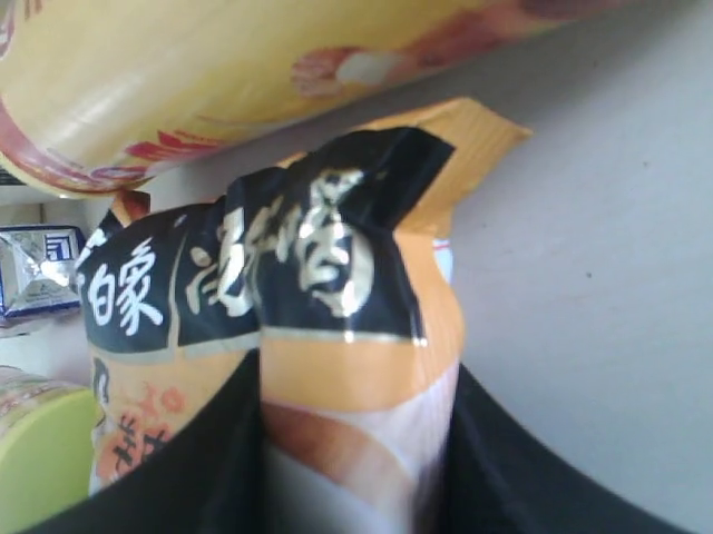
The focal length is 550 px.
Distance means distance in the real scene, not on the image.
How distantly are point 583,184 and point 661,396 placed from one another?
0.037m

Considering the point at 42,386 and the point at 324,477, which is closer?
the point at 324,477

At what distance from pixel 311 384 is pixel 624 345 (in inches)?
2.13

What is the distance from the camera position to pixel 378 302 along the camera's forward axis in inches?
2.94

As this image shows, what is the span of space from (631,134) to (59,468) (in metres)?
0.215

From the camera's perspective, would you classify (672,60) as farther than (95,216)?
No

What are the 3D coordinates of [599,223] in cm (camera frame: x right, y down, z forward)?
(4.2, -0.4, 9.4)

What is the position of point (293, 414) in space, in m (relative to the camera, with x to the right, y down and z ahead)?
(-0.009, 0.024, 0.078)

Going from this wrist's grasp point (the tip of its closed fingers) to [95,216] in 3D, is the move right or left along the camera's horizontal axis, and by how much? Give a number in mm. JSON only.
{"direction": "left", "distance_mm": 126}

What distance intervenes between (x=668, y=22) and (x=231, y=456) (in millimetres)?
90

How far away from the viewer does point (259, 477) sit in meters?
0.071

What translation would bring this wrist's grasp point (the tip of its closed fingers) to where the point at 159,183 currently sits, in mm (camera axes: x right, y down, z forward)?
(-76, -56, 95)

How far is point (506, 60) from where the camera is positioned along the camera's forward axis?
0.348 feet

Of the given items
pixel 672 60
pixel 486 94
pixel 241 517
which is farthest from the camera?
pixel 486 94

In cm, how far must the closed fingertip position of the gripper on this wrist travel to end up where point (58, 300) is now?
22.2

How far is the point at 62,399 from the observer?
0.207m

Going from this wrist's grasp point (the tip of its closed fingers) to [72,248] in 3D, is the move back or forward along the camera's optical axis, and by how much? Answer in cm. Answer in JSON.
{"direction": "forward", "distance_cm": 17.5}

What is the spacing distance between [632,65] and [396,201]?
0.047 meters

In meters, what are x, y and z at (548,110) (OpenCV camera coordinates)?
(0.035, -0.024, 0.100)

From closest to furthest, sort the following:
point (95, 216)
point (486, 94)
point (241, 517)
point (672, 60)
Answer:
point (241, 517) < point (672, 60) < point (486, 94) < point (95, 216)

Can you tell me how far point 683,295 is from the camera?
0.086m

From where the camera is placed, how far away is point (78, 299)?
0.289 metres

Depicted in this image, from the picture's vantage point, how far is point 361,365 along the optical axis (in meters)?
0.073

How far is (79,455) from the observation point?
0.682 feet

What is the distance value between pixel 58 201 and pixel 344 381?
0.280 meters

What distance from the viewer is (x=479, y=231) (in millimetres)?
112

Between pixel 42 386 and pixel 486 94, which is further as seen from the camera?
pixel 42 386
